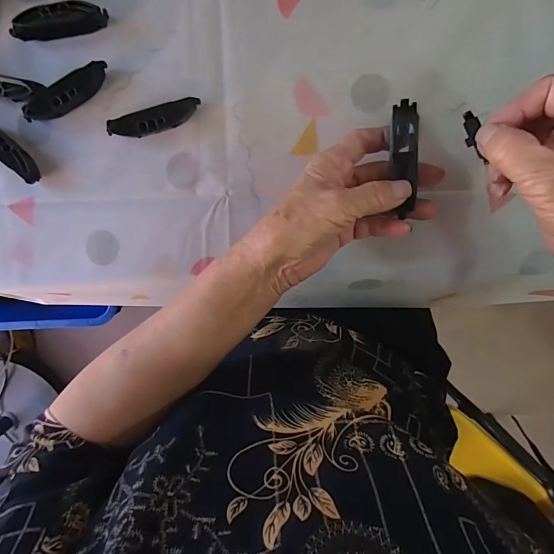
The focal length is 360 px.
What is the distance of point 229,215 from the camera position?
316 millimetres

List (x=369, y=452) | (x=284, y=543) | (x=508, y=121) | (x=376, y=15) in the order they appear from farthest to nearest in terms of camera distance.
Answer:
(x=376, y=15) > (x=369, y=452) > (x=508, y=121) > (x=284, y=543)

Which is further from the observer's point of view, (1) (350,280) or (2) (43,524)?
(1) (350,280)

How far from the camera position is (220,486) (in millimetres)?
221

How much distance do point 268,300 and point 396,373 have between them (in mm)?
182

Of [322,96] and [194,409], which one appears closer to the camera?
[194,409]

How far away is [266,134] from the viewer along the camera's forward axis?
30.5 cm

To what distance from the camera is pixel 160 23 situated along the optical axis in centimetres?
28.5

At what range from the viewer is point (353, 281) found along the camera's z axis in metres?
0.342

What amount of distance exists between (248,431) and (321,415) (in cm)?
5.6

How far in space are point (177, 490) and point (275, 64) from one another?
0.322 meters

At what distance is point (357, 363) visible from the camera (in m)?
0.365

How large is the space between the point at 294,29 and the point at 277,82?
0.146 ft

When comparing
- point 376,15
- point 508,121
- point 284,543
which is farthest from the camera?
point 376,15

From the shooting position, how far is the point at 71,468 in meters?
0.233

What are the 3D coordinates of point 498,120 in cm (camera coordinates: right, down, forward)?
(13.9, -10.0, 23.0)

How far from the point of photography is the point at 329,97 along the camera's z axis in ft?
0.981

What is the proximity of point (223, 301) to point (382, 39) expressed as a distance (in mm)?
251

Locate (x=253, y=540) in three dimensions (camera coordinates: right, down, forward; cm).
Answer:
(-1.3, 13.7, 19.3)

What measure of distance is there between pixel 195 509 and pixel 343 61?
34.1cm

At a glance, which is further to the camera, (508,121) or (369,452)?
(369,452)

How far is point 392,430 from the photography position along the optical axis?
10.73 inches

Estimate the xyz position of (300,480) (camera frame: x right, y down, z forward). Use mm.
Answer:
(14, 126, 231)
